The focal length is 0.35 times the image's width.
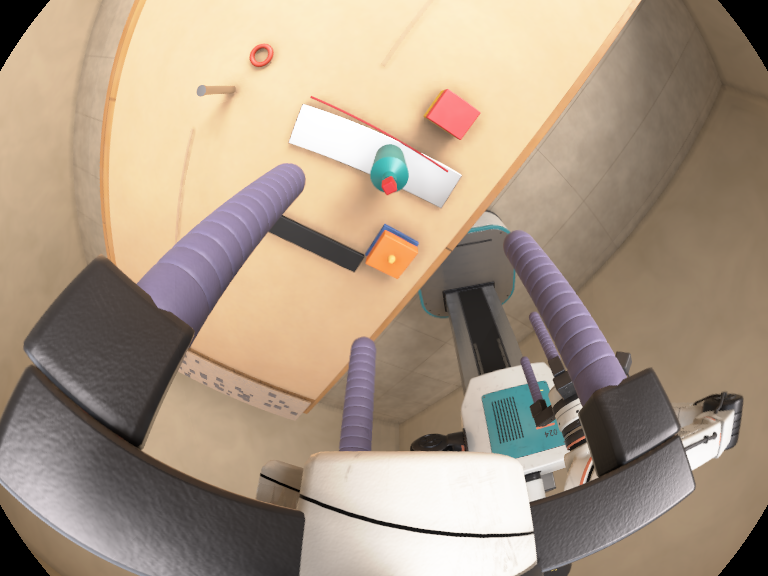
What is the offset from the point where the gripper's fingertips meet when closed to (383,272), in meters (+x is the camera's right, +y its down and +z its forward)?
(-0.005, -0.021, 0.465)

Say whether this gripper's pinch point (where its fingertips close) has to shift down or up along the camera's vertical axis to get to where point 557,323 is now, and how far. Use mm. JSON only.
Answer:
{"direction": "down", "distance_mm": 26}

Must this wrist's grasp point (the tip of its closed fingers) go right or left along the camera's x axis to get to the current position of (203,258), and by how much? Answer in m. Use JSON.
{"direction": "left", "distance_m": 0.042}

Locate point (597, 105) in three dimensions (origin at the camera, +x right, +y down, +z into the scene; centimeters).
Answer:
(109.8, -93.8, 81.6)

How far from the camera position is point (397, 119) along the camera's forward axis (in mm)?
398

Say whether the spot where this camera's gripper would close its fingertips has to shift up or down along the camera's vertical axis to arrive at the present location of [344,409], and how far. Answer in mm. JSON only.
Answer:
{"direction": "down", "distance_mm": 81}

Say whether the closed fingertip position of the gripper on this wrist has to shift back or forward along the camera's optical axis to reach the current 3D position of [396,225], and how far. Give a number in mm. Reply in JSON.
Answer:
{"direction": "forward", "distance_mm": 390}

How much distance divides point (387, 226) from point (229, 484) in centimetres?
241.0

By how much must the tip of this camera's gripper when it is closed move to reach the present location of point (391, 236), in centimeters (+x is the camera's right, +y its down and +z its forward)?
(1.0, -8.5, 36.6)

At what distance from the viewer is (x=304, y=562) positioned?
2.3 cm

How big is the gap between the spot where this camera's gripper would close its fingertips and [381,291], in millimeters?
500

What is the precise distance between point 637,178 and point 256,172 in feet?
6.436

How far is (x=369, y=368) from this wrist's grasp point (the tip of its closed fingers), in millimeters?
65

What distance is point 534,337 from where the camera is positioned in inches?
70.53

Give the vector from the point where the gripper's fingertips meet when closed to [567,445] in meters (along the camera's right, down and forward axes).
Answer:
(0.231, 0.216, 0.101)

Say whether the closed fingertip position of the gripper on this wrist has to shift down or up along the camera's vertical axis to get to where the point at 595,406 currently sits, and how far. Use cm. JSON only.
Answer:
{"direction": "down", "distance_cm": 4.6}

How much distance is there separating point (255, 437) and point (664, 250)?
11.358ft

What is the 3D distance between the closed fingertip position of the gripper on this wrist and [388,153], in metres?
0.266

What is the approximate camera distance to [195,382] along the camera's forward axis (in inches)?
77.61

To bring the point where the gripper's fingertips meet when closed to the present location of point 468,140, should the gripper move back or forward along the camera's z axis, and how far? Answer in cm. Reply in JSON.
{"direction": "forward", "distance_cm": 27.4}
